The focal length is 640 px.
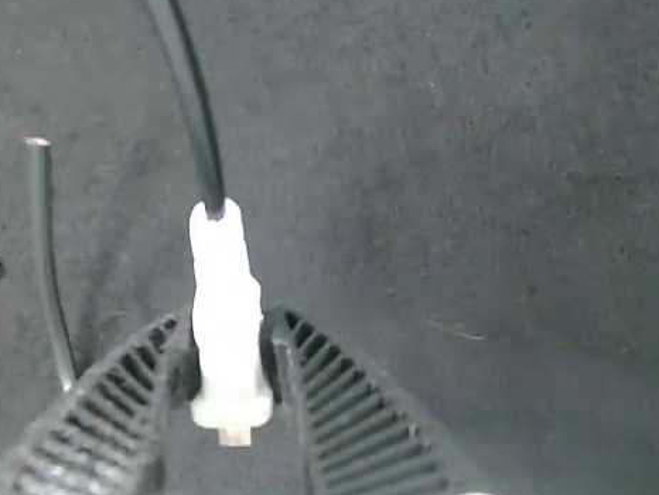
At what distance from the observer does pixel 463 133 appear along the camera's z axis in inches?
7.23

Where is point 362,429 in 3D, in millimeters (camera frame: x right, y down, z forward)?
(5, 27, 96)

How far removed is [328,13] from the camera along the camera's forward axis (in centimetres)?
18.9

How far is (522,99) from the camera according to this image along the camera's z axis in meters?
0.18

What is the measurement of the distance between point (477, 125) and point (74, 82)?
11.9 centimetres

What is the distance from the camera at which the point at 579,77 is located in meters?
0.18

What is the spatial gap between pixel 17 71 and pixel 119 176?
4.7 centimetres

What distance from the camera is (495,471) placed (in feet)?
0.57

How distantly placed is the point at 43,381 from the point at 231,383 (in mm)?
86

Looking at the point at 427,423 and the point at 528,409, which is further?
the point at 528,409

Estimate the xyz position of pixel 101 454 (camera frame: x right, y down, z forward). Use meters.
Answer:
(-0.032, 0.029, 0.087)

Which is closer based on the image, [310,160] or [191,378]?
[191,378]

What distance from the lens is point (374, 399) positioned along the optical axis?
4.01 inches

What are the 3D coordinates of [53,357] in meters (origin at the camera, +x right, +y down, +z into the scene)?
(-0.079, 0.032, 0.179)

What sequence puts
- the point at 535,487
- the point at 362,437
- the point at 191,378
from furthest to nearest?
the point at 535,487 → the point at 191,378 → the point at 362,437

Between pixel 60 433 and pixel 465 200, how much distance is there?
0.13 meters

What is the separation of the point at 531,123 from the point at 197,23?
0.331ft

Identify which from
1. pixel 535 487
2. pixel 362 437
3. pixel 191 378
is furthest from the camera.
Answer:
pixel 535 487

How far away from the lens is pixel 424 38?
7.37 inches

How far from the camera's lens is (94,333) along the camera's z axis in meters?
0.18

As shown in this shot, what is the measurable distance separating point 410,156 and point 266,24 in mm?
58

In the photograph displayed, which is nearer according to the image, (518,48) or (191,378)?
(191,378)

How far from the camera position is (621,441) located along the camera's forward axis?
0.17 meters
